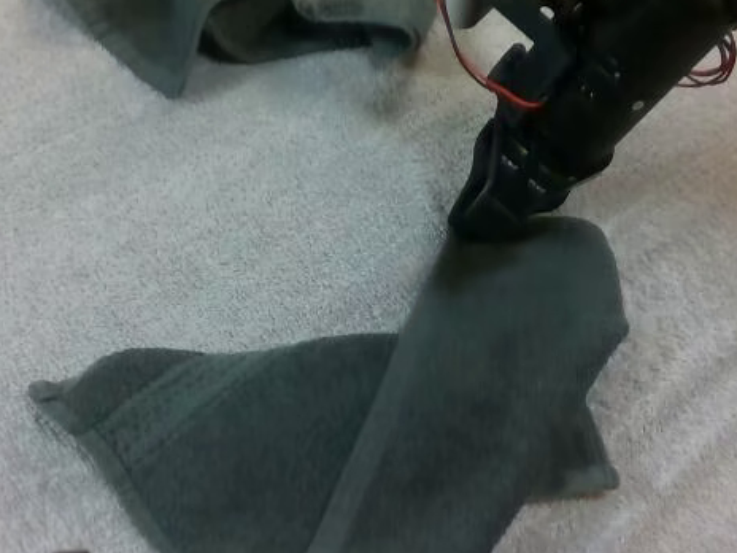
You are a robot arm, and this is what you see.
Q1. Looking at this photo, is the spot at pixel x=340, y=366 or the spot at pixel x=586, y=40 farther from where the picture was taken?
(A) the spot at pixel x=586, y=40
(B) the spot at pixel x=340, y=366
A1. (B)

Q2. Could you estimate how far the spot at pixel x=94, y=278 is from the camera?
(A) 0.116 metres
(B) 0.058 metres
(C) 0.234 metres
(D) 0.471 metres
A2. (D)

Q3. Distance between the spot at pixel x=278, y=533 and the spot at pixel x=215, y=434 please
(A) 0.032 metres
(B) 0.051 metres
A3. (B)

